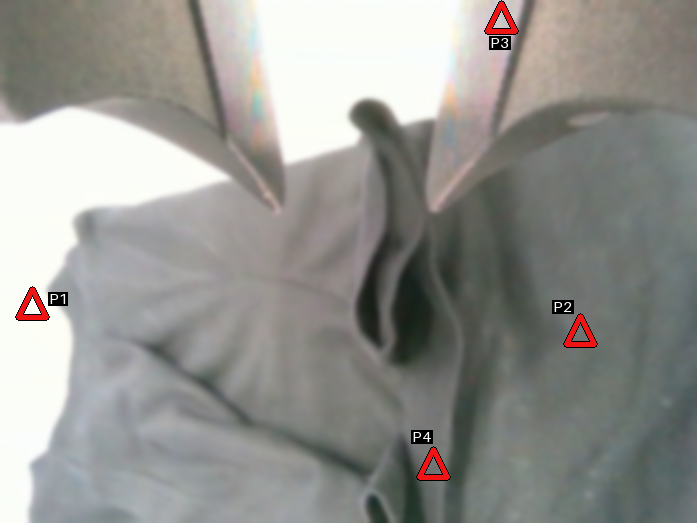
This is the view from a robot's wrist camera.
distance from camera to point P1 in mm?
roughly 336 mm
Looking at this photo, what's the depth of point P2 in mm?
roughly 171 mm
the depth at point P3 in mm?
roughly 75 mm
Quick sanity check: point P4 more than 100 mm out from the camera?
yes
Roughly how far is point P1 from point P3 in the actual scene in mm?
roughly 380 mm
